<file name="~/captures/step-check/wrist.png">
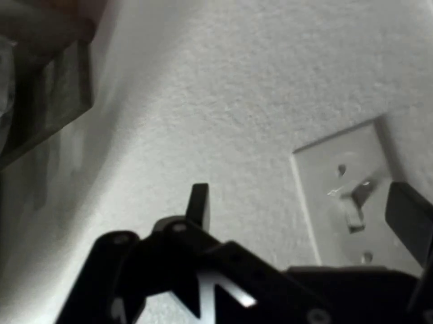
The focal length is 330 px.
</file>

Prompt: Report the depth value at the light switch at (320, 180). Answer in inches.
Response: 9.6 in

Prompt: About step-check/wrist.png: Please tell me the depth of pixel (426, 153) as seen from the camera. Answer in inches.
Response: 8.2 in

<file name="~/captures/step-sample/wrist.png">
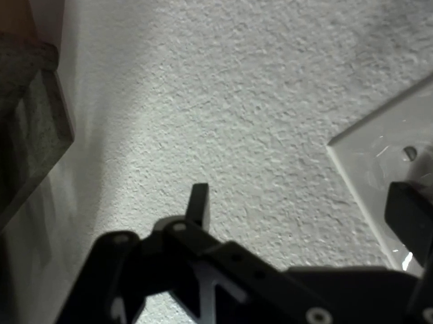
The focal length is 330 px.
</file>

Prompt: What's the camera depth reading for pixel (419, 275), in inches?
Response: 5.9 in

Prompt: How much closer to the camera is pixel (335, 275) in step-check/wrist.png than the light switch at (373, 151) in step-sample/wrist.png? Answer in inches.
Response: 3.0 in

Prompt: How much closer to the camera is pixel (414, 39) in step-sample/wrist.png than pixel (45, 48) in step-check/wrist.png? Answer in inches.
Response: 13.1 in

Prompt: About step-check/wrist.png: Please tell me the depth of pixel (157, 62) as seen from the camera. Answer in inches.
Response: 15.5 in

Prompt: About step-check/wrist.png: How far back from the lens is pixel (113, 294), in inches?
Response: 3.4 in

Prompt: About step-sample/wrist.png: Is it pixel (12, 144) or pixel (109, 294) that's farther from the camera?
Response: Pixel (12, 144)

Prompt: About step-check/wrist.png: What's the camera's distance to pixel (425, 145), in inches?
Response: 8.2 in

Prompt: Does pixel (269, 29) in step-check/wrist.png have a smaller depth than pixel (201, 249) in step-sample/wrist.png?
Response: No

